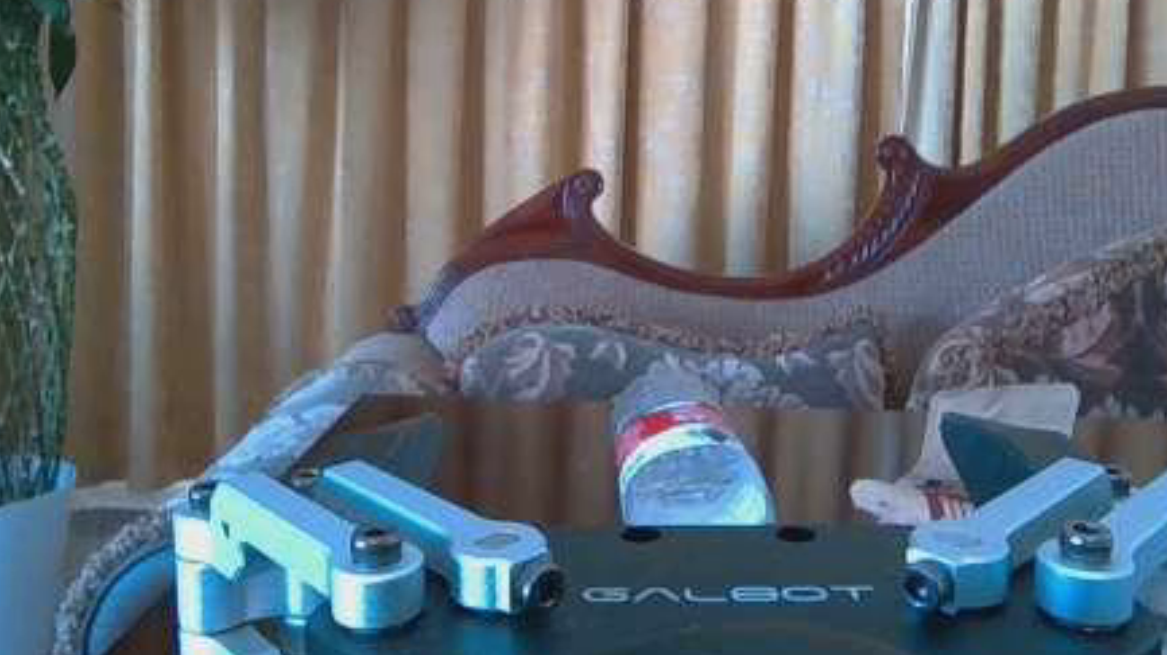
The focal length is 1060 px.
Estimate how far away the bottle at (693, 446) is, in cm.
52.6
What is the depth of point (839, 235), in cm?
240.6
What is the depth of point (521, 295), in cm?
180.7
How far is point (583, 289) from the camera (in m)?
1.830
